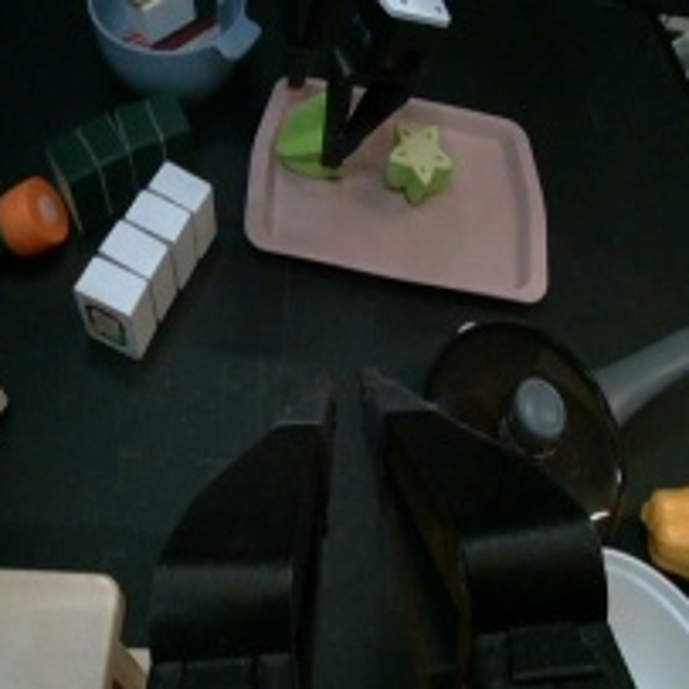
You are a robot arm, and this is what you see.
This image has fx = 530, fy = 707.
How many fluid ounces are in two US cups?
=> Two US cups equal 16 US fluid ounces.
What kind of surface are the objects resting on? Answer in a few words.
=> A dark, black-looking surface
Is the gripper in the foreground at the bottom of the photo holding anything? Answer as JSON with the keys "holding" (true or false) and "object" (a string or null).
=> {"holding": false, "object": null}
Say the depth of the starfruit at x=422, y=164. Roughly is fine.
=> 36 cm
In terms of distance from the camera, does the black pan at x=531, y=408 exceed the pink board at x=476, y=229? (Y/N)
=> N
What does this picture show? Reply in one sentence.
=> A robot gripper points at a dark surface with toy food and kitchenware on it, including a pink tray holding two green pieces, a lidded pan, a bluish bowl and a white segmented block, while another dark gripper reaches over the tray.
